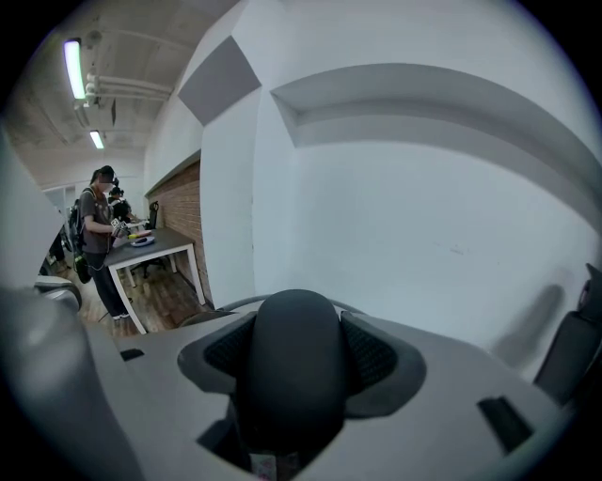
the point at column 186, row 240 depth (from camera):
1.124 m
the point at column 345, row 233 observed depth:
0.462 m
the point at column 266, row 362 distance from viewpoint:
0.072 m
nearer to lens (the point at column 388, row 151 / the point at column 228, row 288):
the point at column 388, row 151
